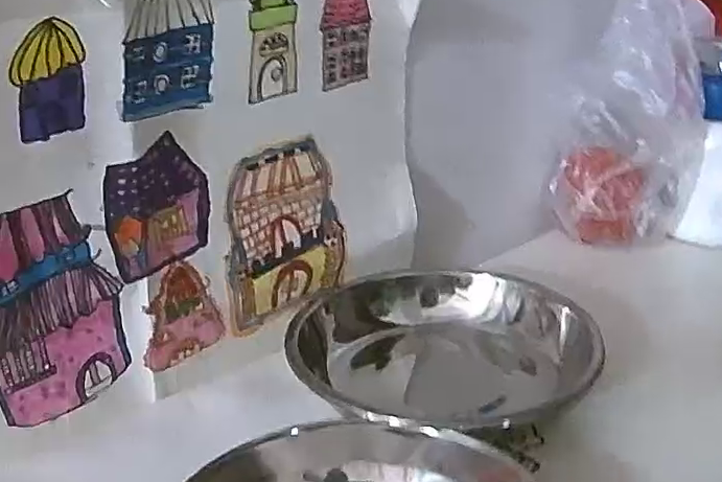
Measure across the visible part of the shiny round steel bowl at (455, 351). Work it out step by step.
Actual size ≈ 16.1 cm
Opposite edges: (285, 352), (604, 352)
Apparent size = 604 − 285 = 319 px
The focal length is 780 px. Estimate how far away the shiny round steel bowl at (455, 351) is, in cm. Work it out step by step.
Depth = focal length × actual size / apparent size = 780 × 16.1 / 319 = 39.4 cm
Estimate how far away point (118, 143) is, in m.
0.357
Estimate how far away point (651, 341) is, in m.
0.421
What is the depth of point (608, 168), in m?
0.512
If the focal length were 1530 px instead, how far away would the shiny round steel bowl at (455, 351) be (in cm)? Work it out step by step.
Depth = focal length × actual size / apparent size = 1530 × 16.1 / 319 = 77.2 cm
